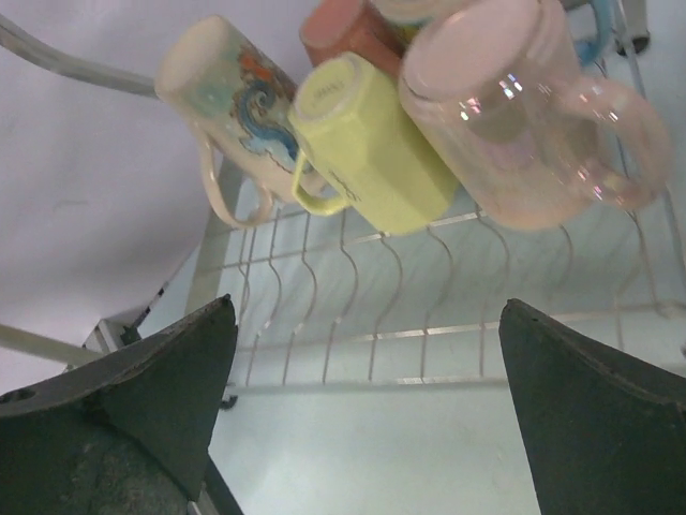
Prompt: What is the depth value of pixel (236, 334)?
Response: 0.151m

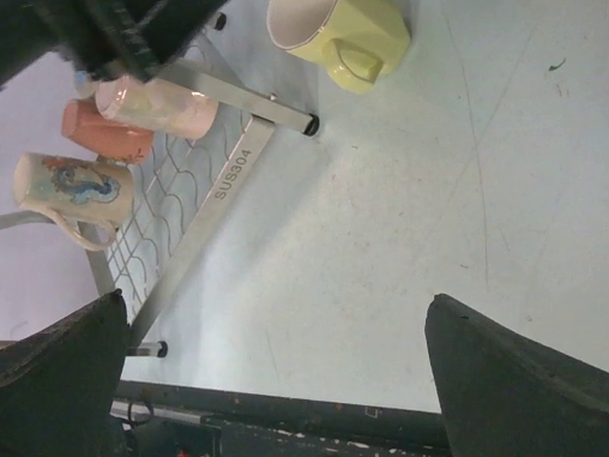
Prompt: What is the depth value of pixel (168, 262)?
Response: 0.598m

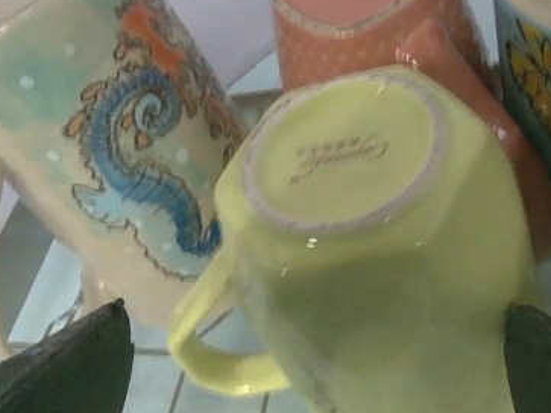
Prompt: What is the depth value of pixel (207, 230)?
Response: 0.242m

